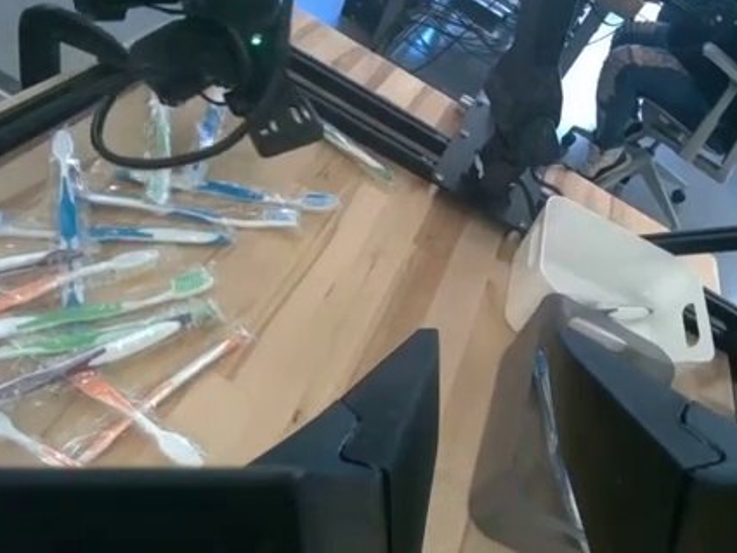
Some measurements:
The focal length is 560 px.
Align with the green toothbrush at (193, 283): left or right? left
how far forward must the claw go to be level with the green toothbrush at (193, 283) 297 millimetres
